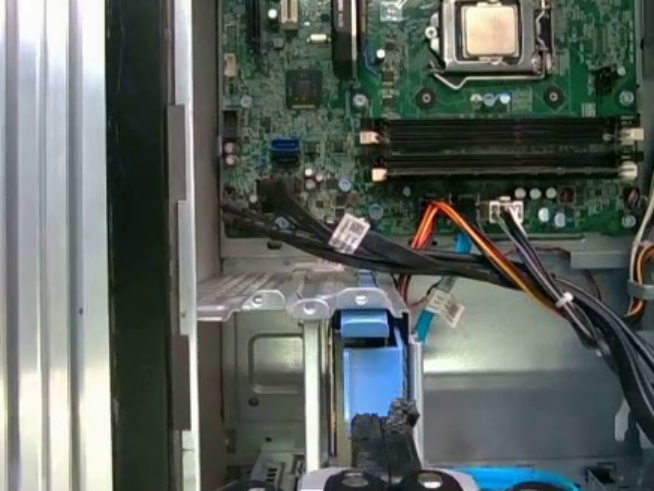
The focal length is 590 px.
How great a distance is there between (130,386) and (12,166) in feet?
0.781

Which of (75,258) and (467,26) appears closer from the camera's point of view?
(467,26)

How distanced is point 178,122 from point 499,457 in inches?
11.45

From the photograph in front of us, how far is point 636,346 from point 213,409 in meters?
0.223

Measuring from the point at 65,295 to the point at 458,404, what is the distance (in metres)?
0.253

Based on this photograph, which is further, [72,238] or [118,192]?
[72,238]

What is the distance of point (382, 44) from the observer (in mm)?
340

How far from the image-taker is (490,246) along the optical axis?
0.294m

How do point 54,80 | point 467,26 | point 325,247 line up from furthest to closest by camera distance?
point 54,80 → point 467,26 → point 325,247

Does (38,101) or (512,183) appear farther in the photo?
(38,101)

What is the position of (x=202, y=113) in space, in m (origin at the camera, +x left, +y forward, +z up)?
(0.066, 0.316, 0.071)

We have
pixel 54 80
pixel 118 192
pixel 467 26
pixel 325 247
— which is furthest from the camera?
pixel 54 80

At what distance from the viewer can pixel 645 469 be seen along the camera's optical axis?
13.80 inches

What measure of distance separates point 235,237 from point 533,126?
0.185 meters

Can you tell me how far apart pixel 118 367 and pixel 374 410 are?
0.087 meters

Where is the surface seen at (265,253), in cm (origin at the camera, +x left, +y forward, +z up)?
(3.6, 35.7, -0.5)

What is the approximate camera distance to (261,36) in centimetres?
33.5

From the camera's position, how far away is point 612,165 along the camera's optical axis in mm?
331

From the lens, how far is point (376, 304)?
0.208m

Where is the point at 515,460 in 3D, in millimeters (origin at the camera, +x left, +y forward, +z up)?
(-117, 370, -133)

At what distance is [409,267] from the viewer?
0.291 meters

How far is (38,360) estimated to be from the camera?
37.6 cm

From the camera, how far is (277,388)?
36.8 cm
